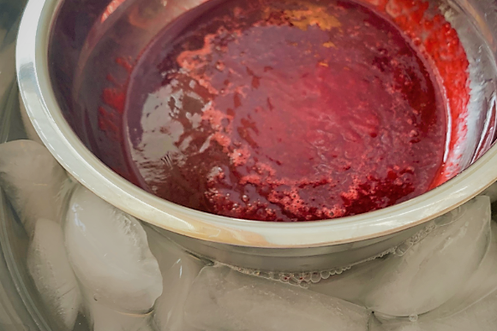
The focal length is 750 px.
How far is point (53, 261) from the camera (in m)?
0.267
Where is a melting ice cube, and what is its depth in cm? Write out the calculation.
Position in the image: (110, 254)
Endpoints: (73, 193), (147, 311)
Apparent size = √((147 - 73)² + (311 - 193)²) = 139 px
Physical size ≈ 4.9 cm
Distance from the camera = focal length · physical size / apparent size = 750 · 4.9 / 139 = 26.4 cm
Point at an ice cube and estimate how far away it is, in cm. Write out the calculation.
Position in the image: (432, 264)
Endpoints: (376, 311), (489, 215)
Apparent size = √((489 - 376)² + (311 - 215)²) = 148 px
Physical size ≈ 5.2 cm
Distance from the camera = focal length · physical size / apparent size = 750 · 5.2 / 148 = 26.4 cm
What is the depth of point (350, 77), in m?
0.325
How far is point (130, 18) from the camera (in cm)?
33.7
